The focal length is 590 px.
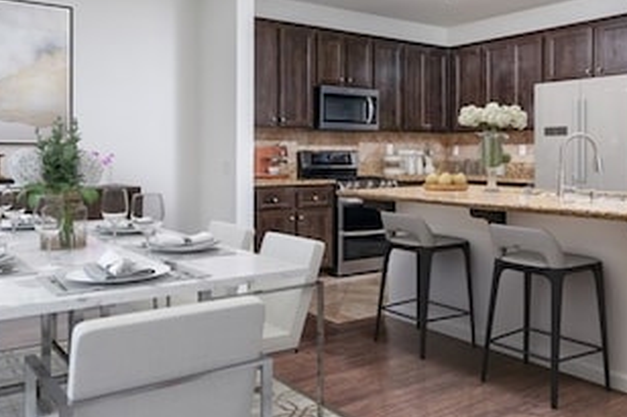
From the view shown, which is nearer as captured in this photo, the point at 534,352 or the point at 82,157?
the point at 82,157

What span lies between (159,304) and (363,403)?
109 centimetres

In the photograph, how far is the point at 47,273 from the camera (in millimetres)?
1949

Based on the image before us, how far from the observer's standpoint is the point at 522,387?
3.12m

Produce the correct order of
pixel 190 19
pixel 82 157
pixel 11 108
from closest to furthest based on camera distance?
pixel 82 157 < pixel 11 108 < pixel 190 19

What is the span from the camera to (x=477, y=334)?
377cm

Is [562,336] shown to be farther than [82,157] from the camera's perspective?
Yes

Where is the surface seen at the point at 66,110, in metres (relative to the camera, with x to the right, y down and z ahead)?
(-2.03, -0.81, 4.64)

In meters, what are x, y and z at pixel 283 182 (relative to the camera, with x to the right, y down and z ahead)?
(-0.29, -0.26, 5.49)

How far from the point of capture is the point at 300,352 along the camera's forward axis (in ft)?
11.7

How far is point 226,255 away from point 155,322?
1.02 metres

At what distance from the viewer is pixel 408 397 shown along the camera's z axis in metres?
2.97

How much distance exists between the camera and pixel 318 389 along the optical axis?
2.81 metres

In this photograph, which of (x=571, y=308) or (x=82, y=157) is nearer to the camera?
(x=82, y=157)

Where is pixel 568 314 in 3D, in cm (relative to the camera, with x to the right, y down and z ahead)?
(137, 56, 335)

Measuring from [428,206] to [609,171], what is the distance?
229 centimetres

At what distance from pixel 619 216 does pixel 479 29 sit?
485 cm

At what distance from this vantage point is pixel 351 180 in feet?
20.7

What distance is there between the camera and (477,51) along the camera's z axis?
6793 millimetres

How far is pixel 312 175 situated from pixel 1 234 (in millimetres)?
3793

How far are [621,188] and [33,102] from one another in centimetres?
503

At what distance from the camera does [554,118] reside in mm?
5817

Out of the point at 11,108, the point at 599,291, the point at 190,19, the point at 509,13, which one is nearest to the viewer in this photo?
the point at 599,291
